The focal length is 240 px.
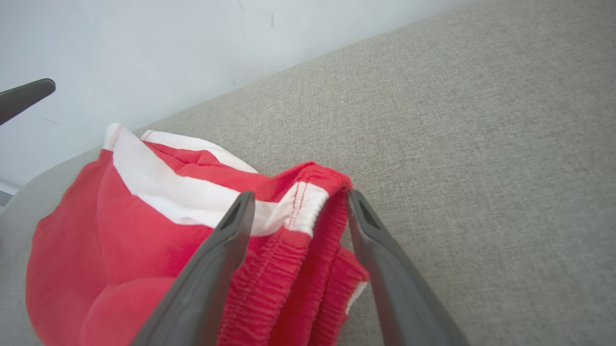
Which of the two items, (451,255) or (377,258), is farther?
(451,255)

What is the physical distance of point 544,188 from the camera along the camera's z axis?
105mm

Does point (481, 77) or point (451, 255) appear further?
point (481, 77)

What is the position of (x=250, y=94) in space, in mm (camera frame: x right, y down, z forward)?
(-62, -84, 259)

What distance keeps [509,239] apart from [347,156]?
0.298 ft

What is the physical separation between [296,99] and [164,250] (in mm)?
155

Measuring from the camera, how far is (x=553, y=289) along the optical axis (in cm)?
8.6

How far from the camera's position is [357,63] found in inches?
8.37

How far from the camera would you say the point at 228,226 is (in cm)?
8.5

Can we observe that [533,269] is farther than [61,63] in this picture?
No

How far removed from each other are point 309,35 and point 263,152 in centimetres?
26.9

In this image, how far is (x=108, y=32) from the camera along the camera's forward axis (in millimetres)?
355

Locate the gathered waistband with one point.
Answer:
(308, 249)

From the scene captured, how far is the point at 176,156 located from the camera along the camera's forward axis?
0.212m

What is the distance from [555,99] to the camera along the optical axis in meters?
0.125

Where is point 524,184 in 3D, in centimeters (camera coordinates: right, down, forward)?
(10.3, 0.6, 10.9)

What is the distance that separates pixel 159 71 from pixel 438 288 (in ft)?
1.644

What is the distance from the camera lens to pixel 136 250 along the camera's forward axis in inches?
6.14
